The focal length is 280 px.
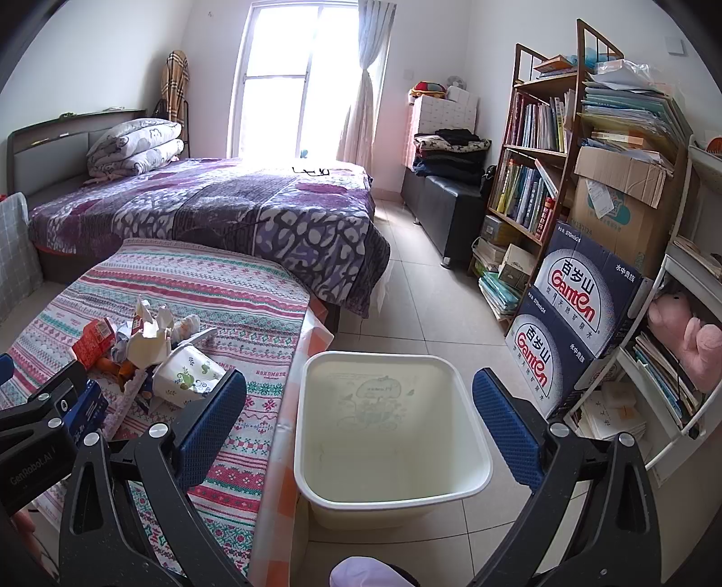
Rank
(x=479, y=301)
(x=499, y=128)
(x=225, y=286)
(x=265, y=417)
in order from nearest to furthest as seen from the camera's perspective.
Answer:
(x=265, y=417) < (x=225, y=286) < (x=479, y=301) < (x=499, y=128)

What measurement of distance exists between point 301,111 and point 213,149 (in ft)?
3.212

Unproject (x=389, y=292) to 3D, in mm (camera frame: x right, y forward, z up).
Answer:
(112, 1095, 11)

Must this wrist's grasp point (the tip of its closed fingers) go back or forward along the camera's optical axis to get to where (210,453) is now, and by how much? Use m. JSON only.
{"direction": "back", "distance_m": 0.059}

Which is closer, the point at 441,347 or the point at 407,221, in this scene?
the point at 441,347

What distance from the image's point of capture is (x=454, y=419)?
0.357 meters

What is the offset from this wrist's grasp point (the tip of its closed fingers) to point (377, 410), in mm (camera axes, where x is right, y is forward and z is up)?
(27, 325, -163)

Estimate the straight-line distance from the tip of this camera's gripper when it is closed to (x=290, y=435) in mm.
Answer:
203

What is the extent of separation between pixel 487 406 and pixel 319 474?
0.439 meters

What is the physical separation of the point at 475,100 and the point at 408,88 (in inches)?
26.69

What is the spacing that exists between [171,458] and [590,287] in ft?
2.627

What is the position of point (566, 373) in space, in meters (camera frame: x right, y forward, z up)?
(0.544, 0.570, -0.208)

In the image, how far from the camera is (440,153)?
1.670 metres

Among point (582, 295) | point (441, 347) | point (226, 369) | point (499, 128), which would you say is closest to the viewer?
point (226, 369)

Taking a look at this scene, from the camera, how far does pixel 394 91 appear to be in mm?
2042

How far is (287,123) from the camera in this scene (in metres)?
2.300

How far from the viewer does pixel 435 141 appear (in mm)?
1628

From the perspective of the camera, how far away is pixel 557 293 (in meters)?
0.668

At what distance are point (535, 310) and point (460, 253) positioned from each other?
0.620 meters

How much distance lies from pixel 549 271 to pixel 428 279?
0.596 m

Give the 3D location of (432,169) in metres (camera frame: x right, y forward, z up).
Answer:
(0.483, 1.705, 0.851)

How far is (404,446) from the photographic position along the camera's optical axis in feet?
1.563

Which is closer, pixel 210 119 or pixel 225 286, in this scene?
pixel 225 286

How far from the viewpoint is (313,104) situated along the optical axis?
2.194m

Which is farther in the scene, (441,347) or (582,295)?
(441,347)

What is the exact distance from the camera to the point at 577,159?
0.556 meters

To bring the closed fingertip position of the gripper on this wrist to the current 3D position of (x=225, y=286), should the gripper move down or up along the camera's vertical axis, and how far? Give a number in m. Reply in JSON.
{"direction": "up", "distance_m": 0.054}
